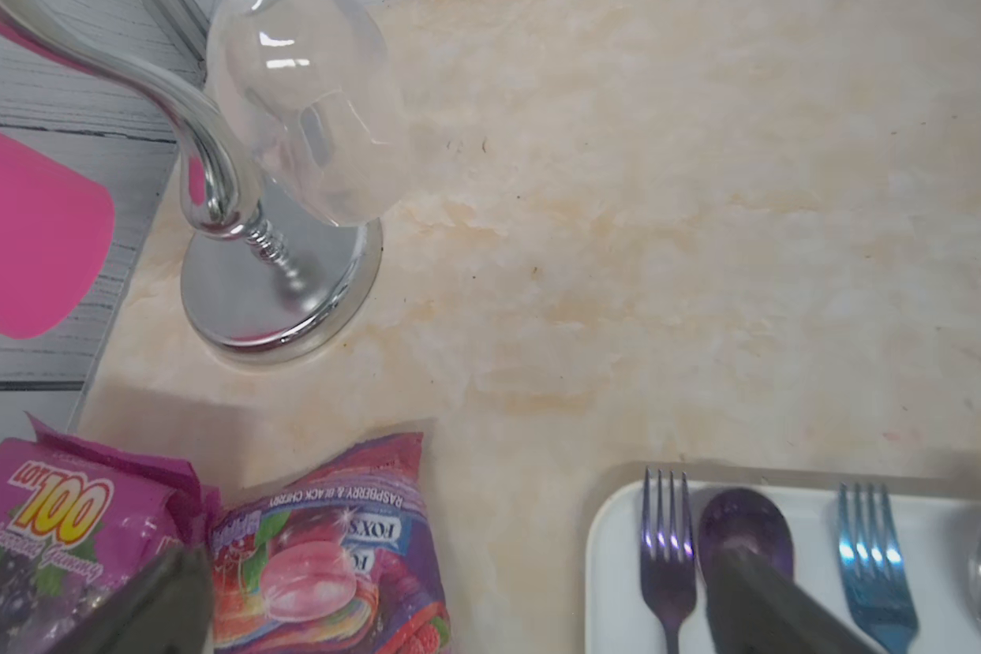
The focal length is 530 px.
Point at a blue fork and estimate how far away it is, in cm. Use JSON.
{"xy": [875, 585], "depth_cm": 21.6}
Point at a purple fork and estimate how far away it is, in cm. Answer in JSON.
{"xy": [670, 592], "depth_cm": 23.2}
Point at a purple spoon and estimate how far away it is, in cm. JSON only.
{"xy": [739, 520], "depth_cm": 22.9}
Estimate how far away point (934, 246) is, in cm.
28.3
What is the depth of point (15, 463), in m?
0.291
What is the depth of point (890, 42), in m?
0.349
